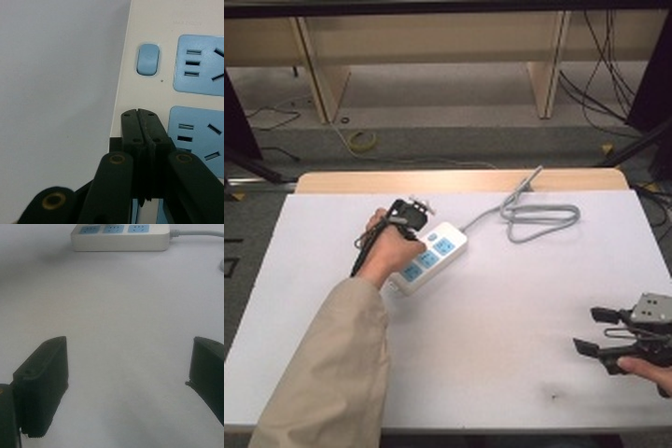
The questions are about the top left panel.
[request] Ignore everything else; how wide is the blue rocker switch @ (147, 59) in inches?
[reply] 0.5
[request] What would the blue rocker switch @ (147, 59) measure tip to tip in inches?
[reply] 0.7
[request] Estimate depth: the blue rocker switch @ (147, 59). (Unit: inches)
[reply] 4.6
